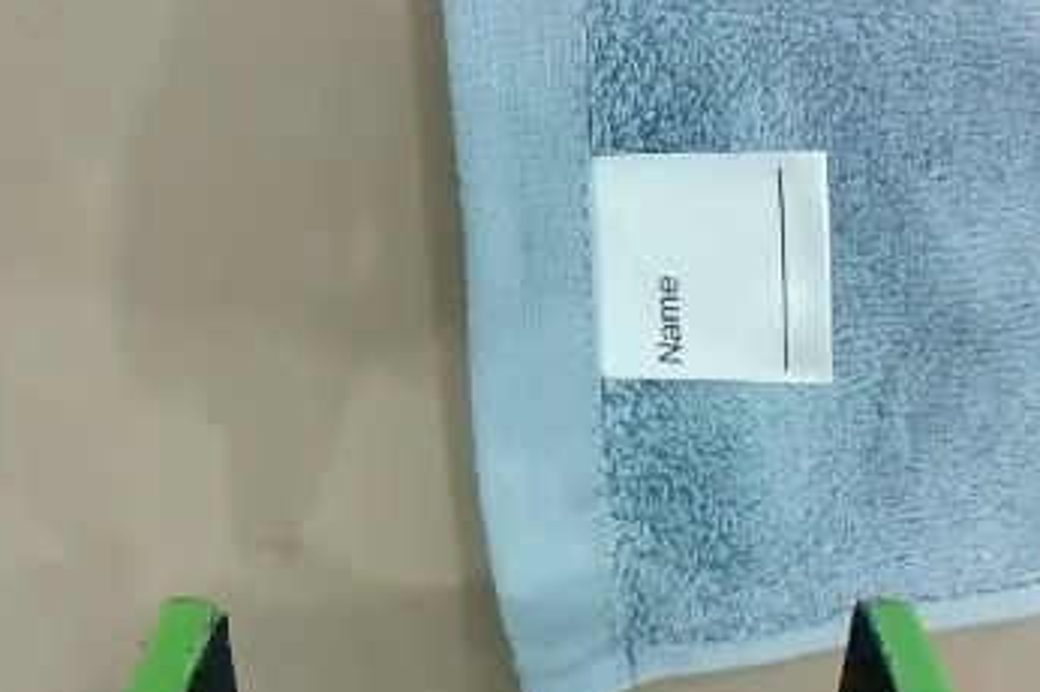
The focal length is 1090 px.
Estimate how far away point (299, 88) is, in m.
0.14
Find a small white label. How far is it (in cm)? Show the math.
Position in the image: (713, 239)
Opposite edges: (597, 269), (828, 266)
Apparent span = √((828 - 597)² + (269 - 266)²) = 231 px
Real span ≈ 3.2 cm
Depth = focal length × real span / apparent span = 1090 × 3.2 / 231 = 15.1 cm
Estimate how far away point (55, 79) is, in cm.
13.5
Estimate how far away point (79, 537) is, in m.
0.16
